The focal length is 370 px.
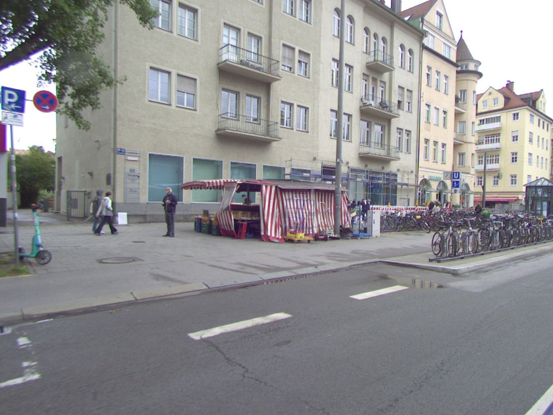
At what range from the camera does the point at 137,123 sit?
1938 cm

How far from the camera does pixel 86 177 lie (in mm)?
23345

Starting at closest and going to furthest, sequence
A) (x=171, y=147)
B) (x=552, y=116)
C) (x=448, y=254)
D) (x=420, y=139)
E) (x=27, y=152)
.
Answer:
(x=448, y=254) < (x=171, y=147) < (x=420, y=139) < (x=27, y=152) < (x=552, y=116)

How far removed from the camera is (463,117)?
4510 centimetres

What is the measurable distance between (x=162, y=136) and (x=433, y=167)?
30.5m

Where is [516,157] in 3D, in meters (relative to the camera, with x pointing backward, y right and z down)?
(-61.50, 40.54, -8.06)

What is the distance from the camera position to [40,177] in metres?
41.3

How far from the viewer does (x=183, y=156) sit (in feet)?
68.8

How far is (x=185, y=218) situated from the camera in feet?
69.7

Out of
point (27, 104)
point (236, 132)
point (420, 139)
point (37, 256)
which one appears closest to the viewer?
point (27, 104)

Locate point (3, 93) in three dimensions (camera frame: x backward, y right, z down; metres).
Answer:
(-6.64, -4.88, -1.96)

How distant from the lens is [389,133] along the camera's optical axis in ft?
114

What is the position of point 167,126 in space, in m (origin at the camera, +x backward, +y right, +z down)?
(-20.39, -6.01, -4.33)

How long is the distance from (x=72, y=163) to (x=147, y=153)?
10256 mm

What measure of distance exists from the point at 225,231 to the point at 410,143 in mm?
28365

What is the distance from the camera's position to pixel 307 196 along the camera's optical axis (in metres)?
14.4

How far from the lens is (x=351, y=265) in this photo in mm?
8936

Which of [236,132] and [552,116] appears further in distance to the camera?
[552,116]

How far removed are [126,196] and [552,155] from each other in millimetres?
78967

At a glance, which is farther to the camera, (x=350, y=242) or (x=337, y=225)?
(x=337, y=225)

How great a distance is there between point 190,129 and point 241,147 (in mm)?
3628

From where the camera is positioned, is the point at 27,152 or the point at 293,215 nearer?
the point at 293,215

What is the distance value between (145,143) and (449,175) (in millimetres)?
27599
